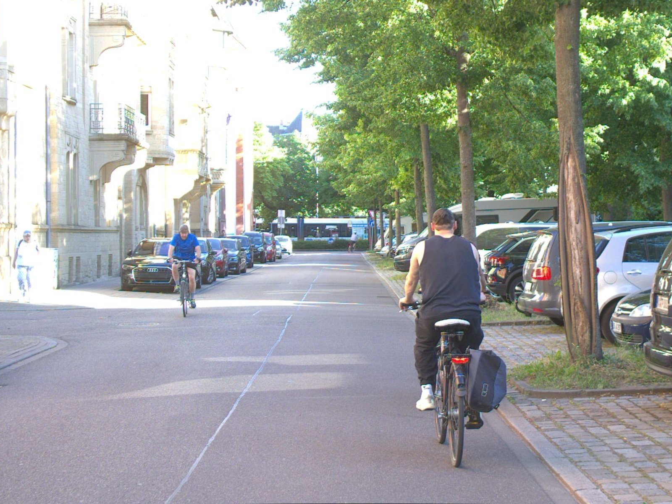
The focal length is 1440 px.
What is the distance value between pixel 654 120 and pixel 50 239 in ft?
46.2

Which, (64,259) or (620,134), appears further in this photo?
(64,259)

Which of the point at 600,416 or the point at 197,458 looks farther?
the point at 600,416

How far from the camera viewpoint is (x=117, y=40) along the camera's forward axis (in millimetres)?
44381

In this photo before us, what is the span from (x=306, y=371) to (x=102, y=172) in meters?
28.8

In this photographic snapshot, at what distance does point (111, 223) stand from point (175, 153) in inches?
363

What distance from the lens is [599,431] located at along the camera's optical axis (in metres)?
11.4

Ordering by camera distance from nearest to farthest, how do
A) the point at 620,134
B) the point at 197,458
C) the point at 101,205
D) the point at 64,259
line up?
the point at 197,458 → the point at 620,134 → the point at 64,259 → the point at 101,205

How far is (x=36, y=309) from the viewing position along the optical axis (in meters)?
30.5

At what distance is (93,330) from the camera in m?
23.1

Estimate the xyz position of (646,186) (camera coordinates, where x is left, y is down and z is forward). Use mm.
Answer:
(-8399, -1751, 38836)

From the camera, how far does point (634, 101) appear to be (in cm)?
3243

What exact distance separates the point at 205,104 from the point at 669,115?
35656mm

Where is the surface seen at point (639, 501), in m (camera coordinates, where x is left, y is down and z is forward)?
(-1.76, 1.44, 8.33)

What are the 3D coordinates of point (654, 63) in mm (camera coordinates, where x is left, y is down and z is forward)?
(-7234, -4253, 32587)

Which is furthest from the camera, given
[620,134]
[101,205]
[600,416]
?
[101,205]

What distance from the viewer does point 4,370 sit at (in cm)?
1705

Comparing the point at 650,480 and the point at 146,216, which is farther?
the point at 146,216

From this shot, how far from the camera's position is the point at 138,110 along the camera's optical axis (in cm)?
5322

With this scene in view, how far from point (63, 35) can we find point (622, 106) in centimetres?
1576

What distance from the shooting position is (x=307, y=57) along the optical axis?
1585 inches

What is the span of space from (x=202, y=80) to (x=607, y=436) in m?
56.0

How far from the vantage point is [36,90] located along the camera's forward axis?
36.5m
